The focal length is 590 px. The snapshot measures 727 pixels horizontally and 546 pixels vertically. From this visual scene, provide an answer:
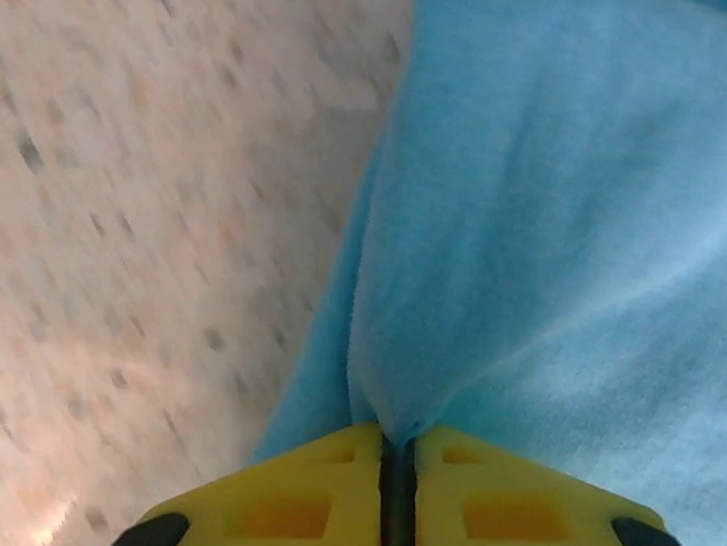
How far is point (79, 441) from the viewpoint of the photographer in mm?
110

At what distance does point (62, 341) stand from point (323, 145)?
5.8 centimetres

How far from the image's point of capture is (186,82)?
100 millimetres

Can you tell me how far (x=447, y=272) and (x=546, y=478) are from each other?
3.1cm

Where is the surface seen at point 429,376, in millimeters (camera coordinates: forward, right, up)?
(85, 10, -15)

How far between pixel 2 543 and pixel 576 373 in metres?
0.11

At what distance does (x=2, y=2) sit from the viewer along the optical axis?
0.10 metres

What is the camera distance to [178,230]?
104 millimetres

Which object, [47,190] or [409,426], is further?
[47,190]

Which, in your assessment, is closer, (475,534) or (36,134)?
(475,534)

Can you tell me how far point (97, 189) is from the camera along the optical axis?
0.10 meters

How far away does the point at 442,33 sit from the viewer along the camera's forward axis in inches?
3.09

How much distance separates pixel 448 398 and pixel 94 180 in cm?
7.0

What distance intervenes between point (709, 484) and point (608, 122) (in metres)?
0.06

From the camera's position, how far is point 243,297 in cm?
10.7

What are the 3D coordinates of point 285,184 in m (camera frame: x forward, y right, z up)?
(0.104, -0.014, 0.016)

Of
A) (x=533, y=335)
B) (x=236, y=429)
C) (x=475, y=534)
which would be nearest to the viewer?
(x=475, y=534)

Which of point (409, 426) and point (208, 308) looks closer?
point (409, 426)

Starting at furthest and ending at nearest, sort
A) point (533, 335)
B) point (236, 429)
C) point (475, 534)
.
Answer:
point (236, 429) → point (533, 335) → point (475, 534)

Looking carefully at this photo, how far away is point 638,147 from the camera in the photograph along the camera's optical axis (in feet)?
0.28

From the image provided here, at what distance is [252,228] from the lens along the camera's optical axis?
105 mm

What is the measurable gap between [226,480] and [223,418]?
0.04 m

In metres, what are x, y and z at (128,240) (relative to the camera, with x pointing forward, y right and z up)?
(0.104, -0.041, 0.006)
